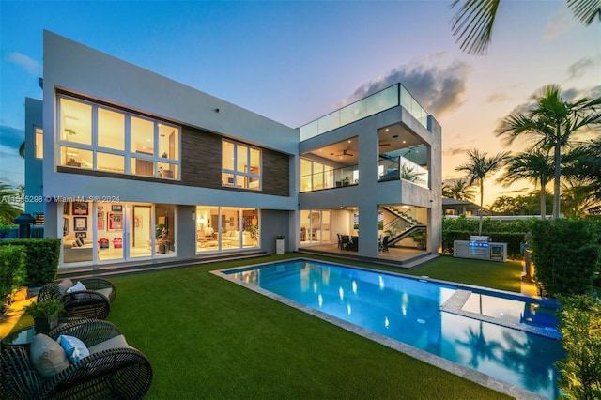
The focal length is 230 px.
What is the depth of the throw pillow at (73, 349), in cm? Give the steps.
Edges: (61, 335), (77, 361)
Real size ≈ 32.1 cm
Size in the image = √((77 - 61)² + (361 - 335)²) = 31 px
Depth = focal length × real size / size in the image = 230 × 32.1 / 31 = 238.2 cm
